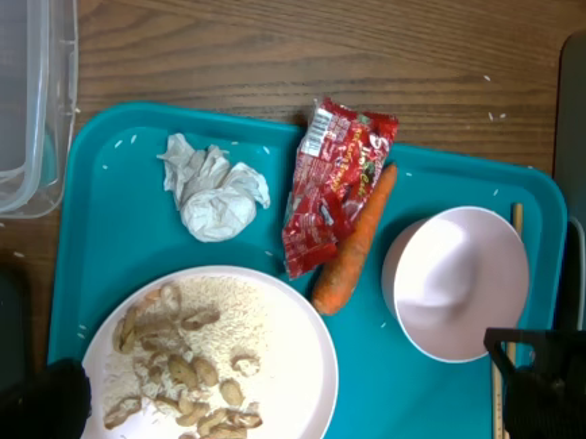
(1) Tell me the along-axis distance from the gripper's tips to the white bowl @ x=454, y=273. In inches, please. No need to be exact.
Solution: 10in
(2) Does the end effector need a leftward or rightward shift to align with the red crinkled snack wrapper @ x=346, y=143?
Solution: right
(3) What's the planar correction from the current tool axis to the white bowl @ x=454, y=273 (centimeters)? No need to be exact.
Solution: 14cm right, 13cm down
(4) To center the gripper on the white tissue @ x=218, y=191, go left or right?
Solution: left
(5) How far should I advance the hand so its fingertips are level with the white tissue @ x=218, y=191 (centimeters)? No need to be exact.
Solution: 21cm
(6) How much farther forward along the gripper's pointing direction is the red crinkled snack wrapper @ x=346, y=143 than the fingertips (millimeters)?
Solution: 241mm
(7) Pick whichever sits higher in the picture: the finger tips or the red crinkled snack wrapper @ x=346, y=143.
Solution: the red crinkled snack wrapper @ x=346, y=143
